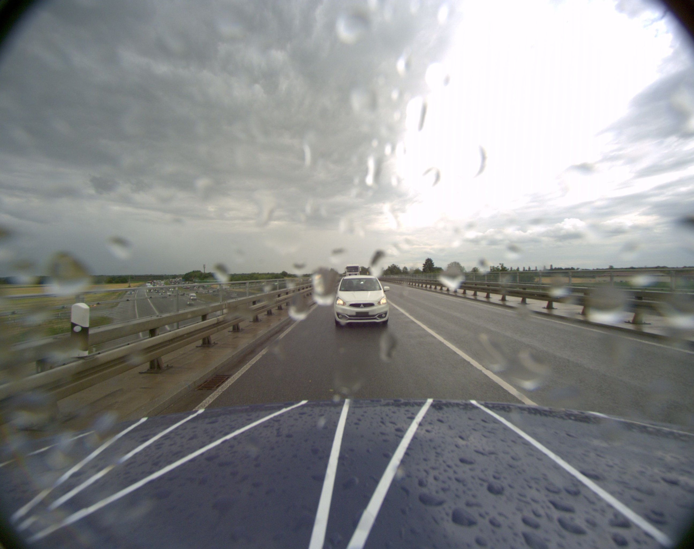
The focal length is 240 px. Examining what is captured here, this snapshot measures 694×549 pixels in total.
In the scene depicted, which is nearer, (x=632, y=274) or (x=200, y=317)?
(x=200, y=317)

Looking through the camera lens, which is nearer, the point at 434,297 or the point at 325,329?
the point at 325,329

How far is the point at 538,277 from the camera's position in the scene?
13467 mm

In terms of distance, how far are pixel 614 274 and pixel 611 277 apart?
156 mm

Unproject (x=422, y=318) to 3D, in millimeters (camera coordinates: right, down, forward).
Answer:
(2605, 1450, 8620)

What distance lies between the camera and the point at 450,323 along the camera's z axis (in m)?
7.88

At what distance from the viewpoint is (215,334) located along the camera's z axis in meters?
5.10

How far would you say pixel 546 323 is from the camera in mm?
7257

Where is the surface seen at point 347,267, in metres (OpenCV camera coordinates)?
(-0.25, -1.82, 44.43)

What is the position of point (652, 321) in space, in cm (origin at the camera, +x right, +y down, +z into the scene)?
(685, 98, 548)

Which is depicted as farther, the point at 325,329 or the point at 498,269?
the point at 498,269

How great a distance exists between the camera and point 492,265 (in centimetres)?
6540

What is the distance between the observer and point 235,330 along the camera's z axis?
6340 mm

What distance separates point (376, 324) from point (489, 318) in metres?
4.01

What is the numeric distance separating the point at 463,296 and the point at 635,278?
21.9 ft

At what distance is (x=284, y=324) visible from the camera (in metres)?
8.11

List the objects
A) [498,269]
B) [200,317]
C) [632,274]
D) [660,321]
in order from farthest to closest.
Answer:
[498,269] > [632,274] > [660,321] > [200,317]

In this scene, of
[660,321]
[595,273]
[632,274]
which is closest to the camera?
[660,321]

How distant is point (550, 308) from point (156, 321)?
11.8m

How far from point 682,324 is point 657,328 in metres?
1.30

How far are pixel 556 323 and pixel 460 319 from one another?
2.59 meters

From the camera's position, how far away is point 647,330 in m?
5.91

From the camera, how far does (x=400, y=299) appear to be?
15.0 m
